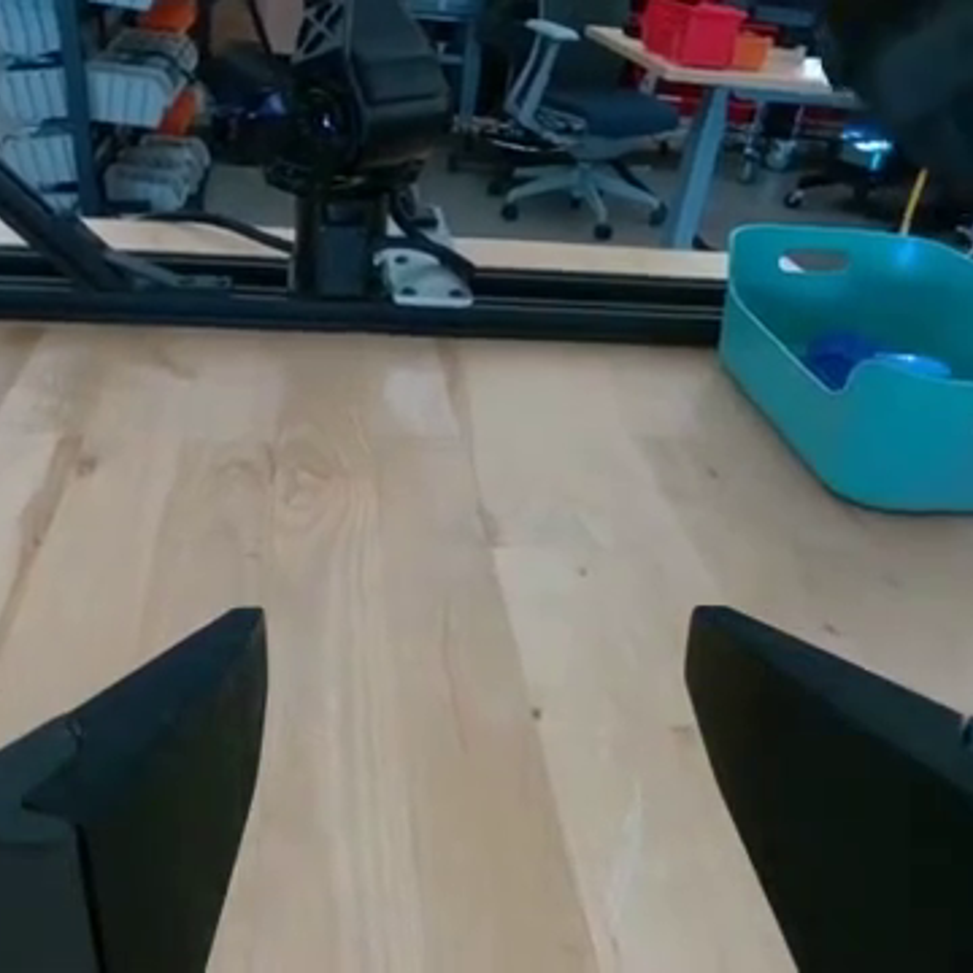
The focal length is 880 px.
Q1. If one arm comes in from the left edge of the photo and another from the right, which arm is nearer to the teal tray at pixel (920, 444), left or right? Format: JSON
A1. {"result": "right"}

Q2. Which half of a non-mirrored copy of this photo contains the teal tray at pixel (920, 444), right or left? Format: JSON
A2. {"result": "right"}

